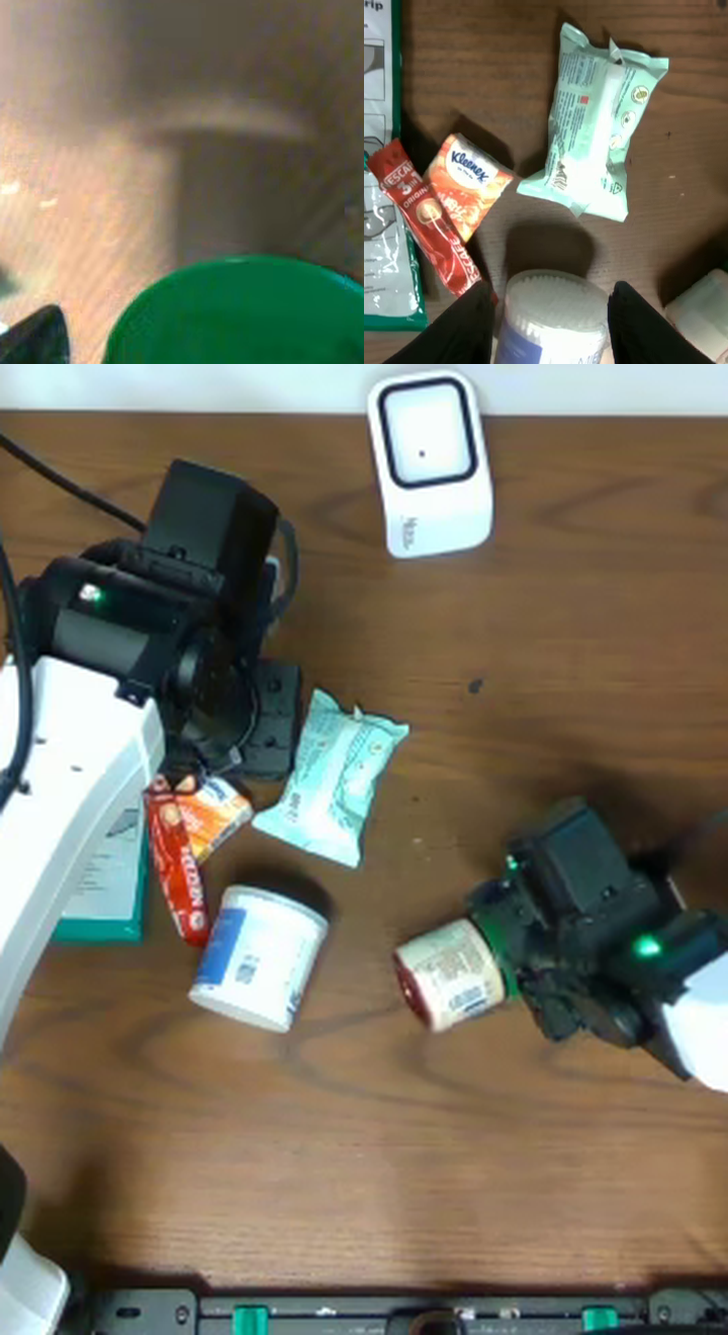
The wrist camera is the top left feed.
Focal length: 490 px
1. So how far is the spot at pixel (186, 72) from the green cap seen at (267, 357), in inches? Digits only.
2.7
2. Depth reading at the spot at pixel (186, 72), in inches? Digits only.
4.7
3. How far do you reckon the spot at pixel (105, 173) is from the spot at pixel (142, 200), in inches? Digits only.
0.6
